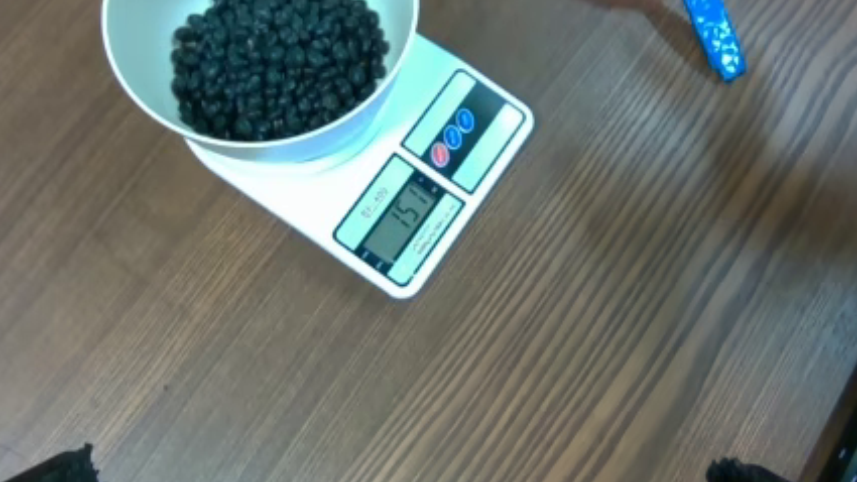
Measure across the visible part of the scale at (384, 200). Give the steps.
True span ≈ 15.0 cm
Edge pixels: (298, 229), (428, 42)
Span in pixels = sqrt((428 - 298)^2 + (229 - 42)^2) = 228 px
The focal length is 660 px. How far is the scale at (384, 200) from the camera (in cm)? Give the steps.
Depth = focal length * true span / span in pixels = 660 * 15.0 / 228 = 43.4 cm
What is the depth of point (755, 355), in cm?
40.7
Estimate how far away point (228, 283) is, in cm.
41.3
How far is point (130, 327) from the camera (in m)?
0.405
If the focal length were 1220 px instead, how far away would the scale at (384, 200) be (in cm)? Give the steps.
Depth = focal length * true span / span in pixels = 1220 * 15.0 / 228 = 80.3 cm
